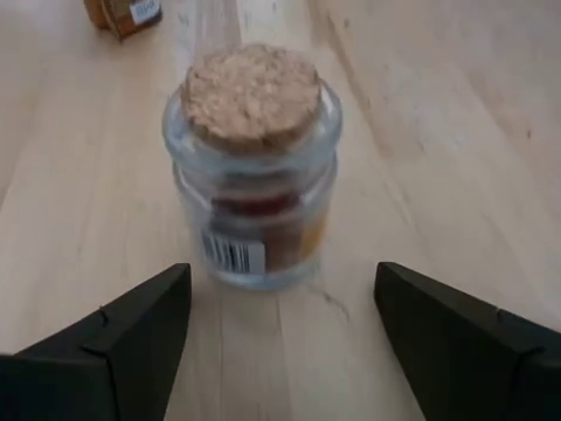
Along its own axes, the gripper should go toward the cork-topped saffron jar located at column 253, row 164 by 0.4 inches to the left and 1.6 inches up.
